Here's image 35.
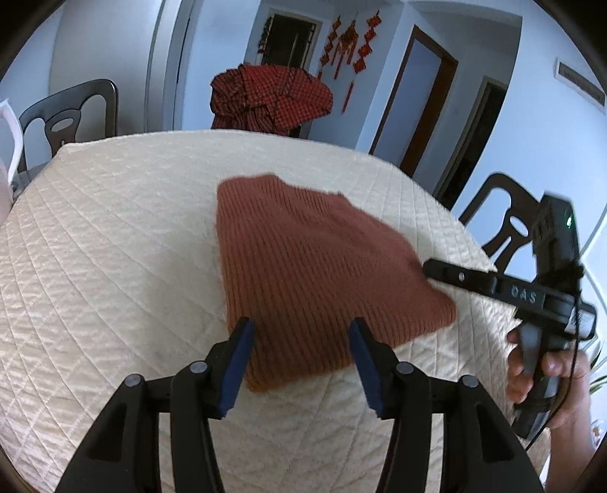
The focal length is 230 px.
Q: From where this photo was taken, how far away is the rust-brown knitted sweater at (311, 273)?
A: 0.153 m
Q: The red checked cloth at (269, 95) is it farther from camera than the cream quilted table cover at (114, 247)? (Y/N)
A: Y
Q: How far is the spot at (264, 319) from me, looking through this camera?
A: 0.131 m
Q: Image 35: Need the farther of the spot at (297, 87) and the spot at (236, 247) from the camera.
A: the spot at (297, 87)
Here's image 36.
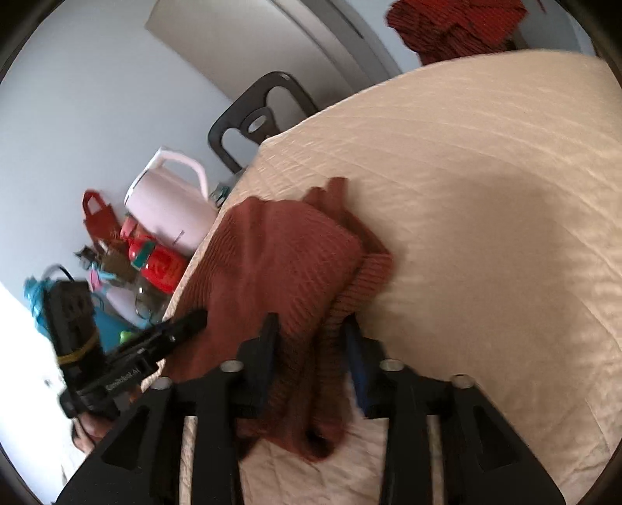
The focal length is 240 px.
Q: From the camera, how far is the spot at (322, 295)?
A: 0.114 m
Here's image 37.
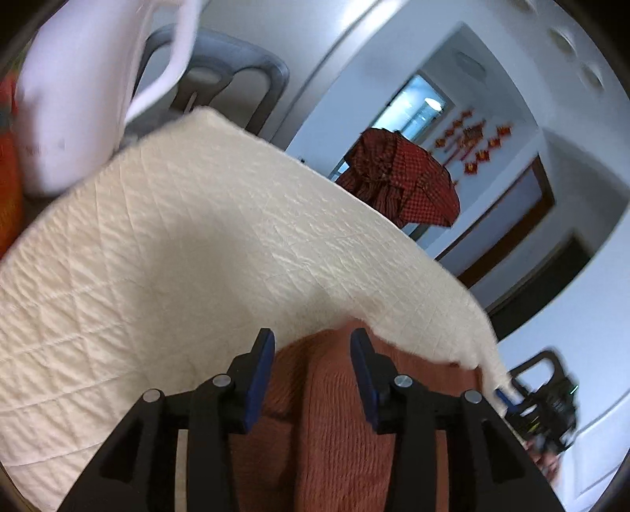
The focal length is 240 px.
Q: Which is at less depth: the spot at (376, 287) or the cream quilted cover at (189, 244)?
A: the cream quilted cover at (189, 244)
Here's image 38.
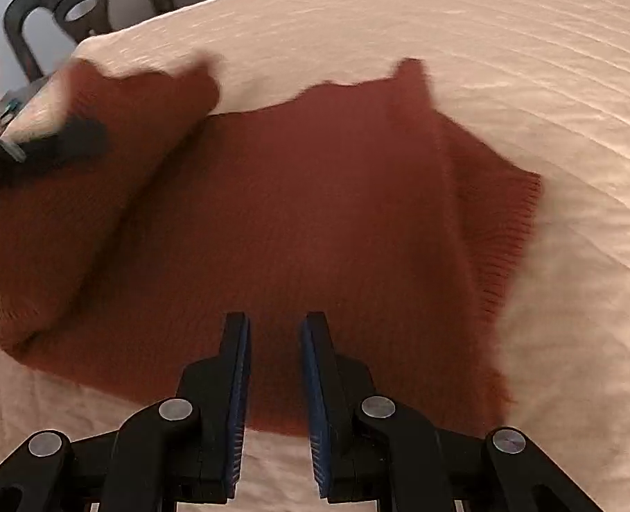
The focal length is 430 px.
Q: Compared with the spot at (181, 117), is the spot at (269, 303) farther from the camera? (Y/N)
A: N
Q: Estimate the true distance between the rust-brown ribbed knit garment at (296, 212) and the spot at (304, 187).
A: 0.015 m
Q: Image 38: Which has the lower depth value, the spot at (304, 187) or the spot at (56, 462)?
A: the spot at (56, 462)
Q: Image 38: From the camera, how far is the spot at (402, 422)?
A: 0.077 m
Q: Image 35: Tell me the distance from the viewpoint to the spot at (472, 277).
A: 0.142 m
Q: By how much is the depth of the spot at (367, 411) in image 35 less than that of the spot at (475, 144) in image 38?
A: 0.057 m
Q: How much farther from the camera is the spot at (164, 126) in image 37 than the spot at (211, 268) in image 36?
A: 0.055 m
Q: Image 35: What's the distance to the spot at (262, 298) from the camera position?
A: 0.137 m
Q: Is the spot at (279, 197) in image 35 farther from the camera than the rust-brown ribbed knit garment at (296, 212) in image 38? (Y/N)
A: Y
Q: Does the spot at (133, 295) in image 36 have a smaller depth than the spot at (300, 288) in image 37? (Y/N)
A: N
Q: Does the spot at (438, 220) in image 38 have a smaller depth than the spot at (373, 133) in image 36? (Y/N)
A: Y
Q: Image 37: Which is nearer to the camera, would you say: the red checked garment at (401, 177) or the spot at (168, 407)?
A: the spot at (168, 407)
